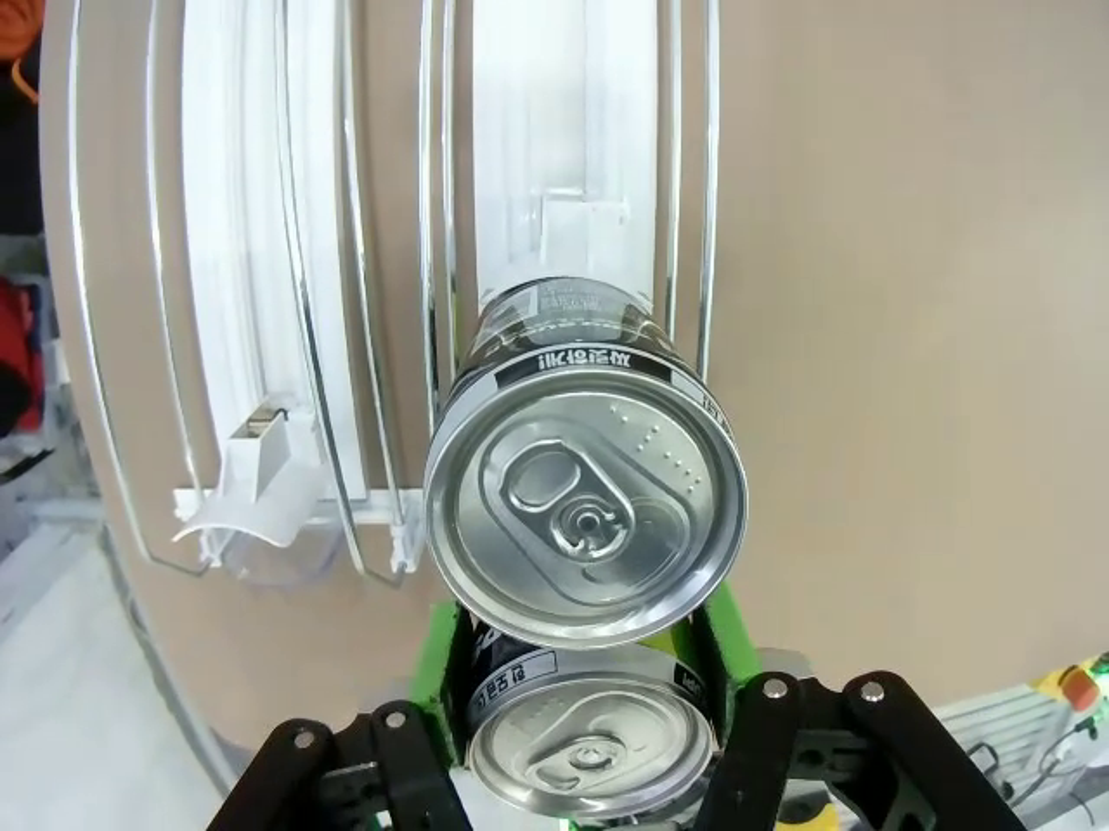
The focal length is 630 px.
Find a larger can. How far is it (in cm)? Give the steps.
Location: (586, 485)
Edge pixels: (444, 411), (740, 534)
Size in the image = √((740 - 444)² + (534 - 411)²) = 321 px
Actual size ≈ 5.4 cm
Distance from the camera = focal length × actual size / size in the image = 630 × 5.4 / 321 = 10.6 cm
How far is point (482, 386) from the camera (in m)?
0.099
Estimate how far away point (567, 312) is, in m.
0.123
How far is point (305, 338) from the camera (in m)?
0.235
